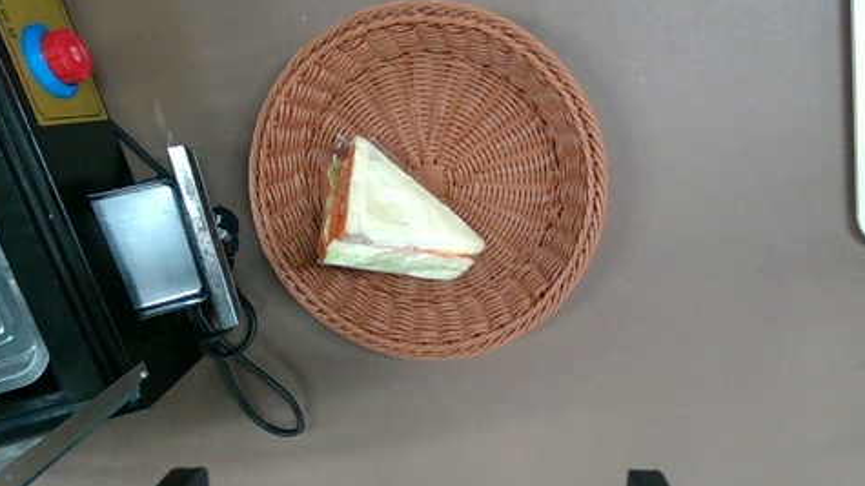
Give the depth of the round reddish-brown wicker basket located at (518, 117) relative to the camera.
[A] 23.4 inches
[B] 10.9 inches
[A] 23.4 inches
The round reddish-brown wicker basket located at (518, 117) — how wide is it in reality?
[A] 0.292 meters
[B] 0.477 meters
[A] 0.292 meters
